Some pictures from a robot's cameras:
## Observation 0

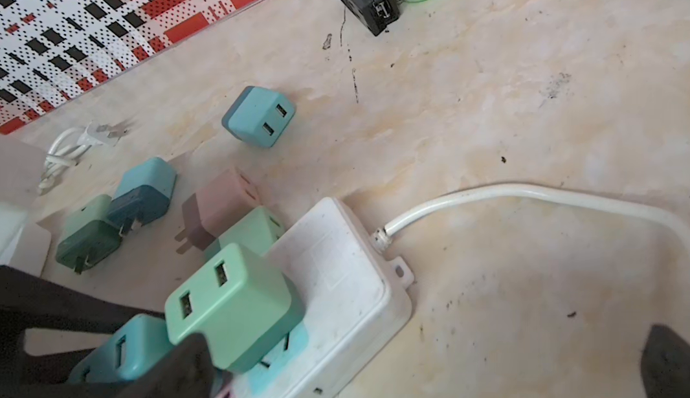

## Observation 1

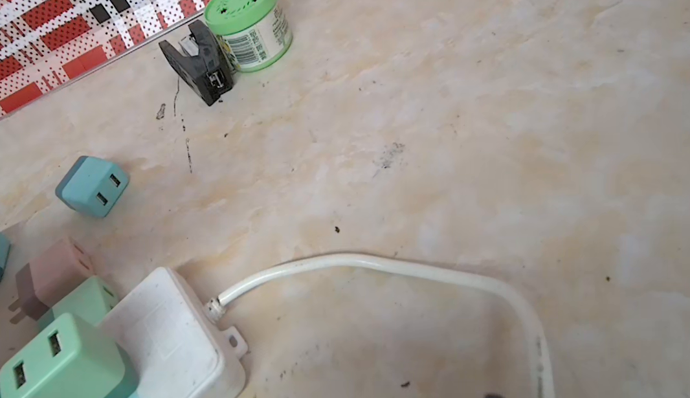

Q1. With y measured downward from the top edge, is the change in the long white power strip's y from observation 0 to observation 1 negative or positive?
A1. positive

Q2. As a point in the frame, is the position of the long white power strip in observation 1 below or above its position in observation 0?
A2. below

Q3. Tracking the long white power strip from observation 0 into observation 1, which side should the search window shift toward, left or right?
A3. left

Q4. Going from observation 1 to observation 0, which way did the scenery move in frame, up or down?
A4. up

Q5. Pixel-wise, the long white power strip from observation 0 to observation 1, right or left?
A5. left

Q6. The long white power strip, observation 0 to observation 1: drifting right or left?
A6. left

